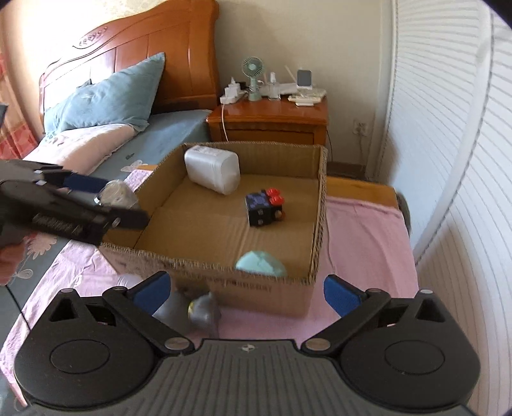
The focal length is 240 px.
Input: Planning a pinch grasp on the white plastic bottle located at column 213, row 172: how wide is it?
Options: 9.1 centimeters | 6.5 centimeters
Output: 9.1 centimeters
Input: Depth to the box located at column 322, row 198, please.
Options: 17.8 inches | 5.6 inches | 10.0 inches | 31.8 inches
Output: 10.0 inches
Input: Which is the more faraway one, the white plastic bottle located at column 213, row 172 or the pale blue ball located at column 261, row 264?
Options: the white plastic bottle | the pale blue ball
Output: the white plastic bottle
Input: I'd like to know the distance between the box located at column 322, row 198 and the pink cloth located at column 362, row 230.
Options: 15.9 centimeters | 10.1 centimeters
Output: 10.1 centimeters
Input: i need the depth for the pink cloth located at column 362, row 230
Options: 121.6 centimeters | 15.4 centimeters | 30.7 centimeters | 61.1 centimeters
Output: 30.7 centimeters
